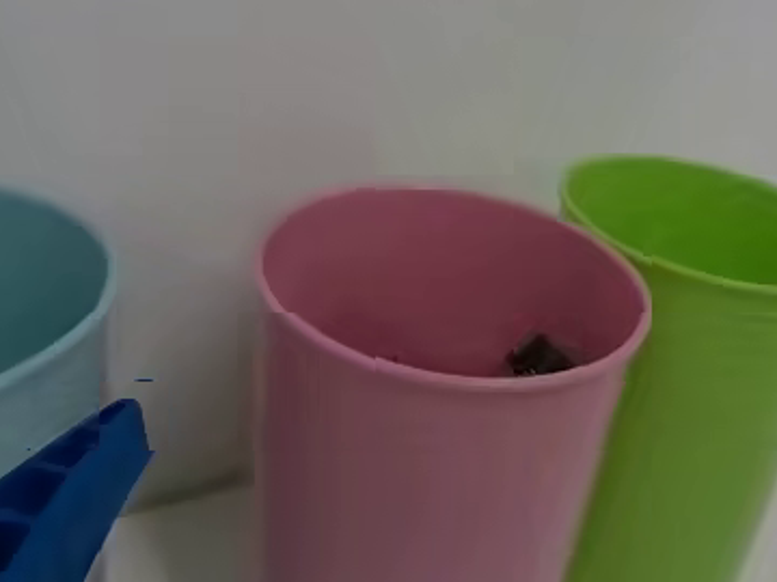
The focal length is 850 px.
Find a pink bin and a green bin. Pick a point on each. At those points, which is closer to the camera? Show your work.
Pink bin: pixel (424, 481), depth ≈ 29.6 cm
Green bin: pixel (706, 402), depth ≈ 40.7 cm
Compare the depths: 29.6 < 40.7
Closer: pink bin
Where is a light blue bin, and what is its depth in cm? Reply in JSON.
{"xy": [14, 391], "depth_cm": 24.7}
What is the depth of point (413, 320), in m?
0.438
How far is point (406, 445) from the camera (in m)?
0.290
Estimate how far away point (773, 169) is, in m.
0.718
